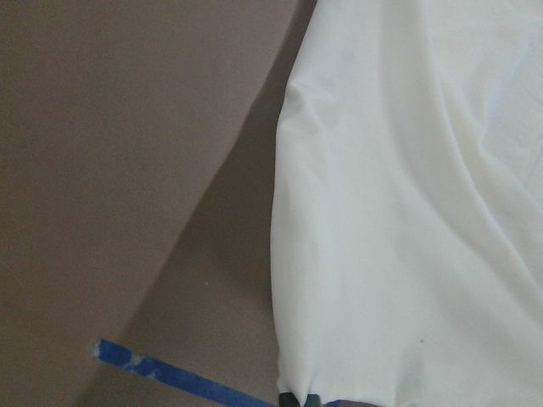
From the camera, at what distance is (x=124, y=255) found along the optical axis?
0.667ft

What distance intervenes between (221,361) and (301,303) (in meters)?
0.093

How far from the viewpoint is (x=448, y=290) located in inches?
9.83

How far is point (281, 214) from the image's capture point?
183mm

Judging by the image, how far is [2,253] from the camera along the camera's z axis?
0.180 metres

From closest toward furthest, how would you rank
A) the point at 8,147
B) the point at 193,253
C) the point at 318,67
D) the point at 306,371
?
the point at 306,371 < the point at 8,147 < the point at 193,253 < the point at 318,67

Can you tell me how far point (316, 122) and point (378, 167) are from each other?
57 millimetres

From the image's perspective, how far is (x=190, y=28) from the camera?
0.218 meters

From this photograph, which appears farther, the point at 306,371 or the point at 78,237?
the point at 78,237

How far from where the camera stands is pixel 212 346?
226 millimetres

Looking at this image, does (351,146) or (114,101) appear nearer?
(114,101)

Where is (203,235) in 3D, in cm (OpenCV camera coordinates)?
(-3.8, 1.6, 22.0)

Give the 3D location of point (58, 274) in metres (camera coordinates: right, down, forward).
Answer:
(-0.103, 0.033, 0.191)

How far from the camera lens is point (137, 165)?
0.675 feet

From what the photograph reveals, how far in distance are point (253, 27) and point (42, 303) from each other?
0.188m

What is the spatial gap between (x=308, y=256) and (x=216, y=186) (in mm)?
78

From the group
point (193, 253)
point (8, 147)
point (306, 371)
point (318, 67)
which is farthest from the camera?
point (318, 67)

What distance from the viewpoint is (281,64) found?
0.793 ft

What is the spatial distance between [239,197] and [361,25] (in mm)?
142

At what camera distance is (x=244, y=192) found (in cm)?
23.1

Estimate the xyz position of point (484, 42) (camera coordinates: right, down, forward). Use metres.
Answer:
(0.171, -0.131, 0.316)

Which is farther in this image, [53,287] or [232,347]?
[232,347]

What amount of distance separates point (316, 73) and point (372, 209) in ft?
0.295
